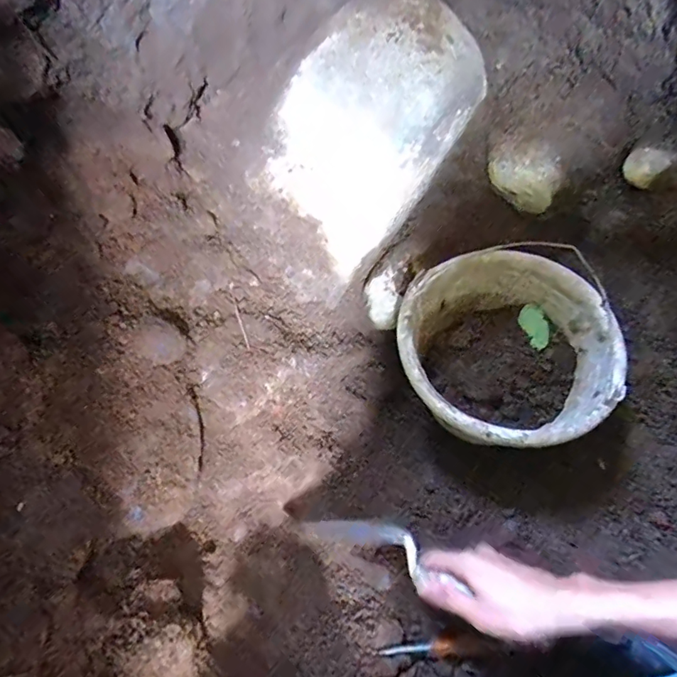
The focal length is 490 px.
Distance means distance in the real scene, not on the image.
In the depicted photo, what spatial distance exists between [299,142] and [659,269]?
0.503m

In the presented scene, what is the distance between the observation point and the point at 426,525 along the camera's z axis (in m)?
0.567

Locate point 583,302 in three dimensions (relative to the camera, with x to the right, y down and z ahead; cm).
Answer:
(29.4, -4.3, 58.3)

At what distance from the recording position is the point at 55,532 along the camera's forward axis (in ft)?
1.304

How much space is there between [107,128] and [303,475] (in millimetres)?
441

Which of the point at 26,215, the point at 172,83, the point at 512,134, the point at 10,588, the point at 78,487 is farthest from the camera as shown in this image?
the point at 512,134

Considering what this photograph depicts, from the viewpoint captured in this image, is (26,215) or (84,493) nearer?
(84,493)

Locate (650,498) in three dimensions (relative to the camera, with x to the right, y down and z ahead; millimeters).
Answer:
(363, 186, 565)

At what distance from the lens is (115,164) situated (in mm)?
533

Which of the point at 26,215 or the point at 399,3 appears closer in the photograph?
the point at 26,215

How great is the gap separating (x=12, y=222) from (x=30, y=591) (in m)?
0.327

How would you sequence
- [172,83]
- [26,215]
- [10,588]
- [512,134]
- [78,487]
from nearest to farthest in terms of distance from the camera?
[10,588] → [78,487] → [26,215] → [172,83] → [512,134]

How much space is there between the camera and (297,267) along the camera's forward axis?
0.650 m

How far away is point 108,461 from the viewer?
0.445m

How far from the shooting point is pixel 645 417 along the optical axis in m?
0.605

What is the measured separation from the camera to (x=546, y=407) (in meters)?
0.601

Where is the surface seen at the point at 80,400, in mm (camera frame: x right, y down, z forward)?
(-242, 58, 454)

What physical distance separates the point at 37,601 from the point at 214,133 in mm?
564

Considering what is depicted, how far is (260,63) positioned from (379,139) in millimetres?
212

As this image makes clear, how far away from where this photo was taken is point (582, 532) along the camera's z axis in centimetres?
57.0

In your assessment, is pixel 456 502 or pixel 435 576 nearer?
pixel 435 576

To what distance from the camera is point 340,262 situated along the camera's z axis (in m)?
0.648

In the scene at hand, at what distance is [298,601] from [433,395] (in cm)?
26.8
